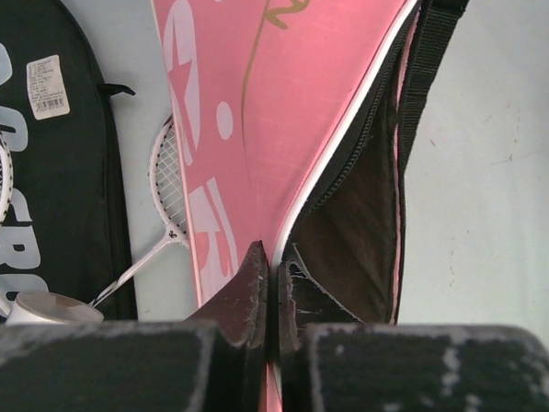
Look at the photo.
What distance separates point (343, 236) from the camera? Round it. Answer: Point (343, 236) lies at roughly 30 cm from the camera.
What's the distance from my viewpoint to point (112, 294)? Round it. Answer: From the viewpoint of this photo, point (112, 294) is 37 cm away.
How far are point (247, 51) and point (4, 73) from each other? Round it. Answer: The Euclidean distance from point (247, 51) to point (4, 73) measures 35 cm.
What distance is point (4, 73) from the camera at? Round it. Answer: The distance from the camera to point (4, 73) is 39 cm.
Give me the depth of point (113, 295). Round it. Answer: The estimated depth of point (113, 295) from the camera is 37 cm.
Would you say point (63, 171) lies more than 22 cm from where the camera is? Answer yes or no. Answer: Yes
